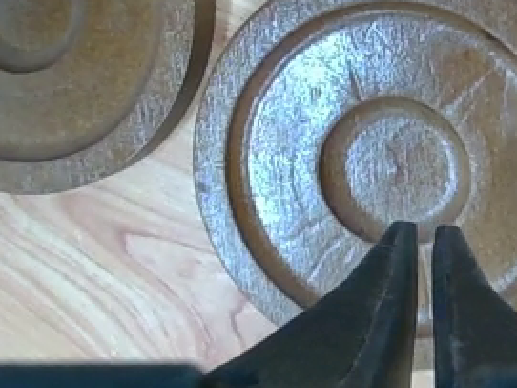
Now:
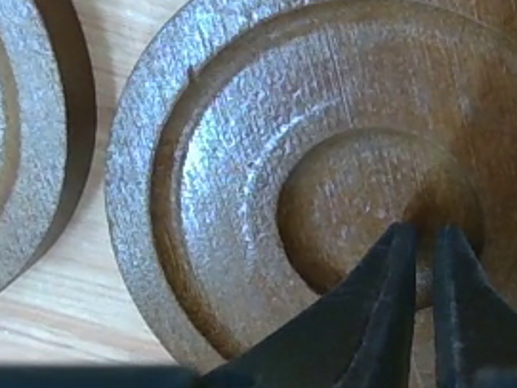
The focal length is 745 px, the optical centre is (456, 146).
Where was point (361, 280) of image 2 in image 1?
on the gripper
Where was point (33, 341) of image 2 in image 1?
out of view
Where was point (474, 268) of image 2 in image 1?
on the gripper
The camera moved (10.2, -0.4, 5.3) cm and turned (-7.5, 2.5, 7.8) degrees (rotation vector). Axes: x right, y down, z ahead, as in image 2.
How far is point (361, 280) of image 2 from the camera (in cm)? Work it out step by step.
In image 1: it moves with the camera, so can't triangulate
Depth by eye ≈ 11.0 cm
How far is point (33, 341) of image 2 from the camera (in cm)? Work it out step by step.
In image 1: out of view, so can't triangulate
Depth by eye ≈ 16.9 cm
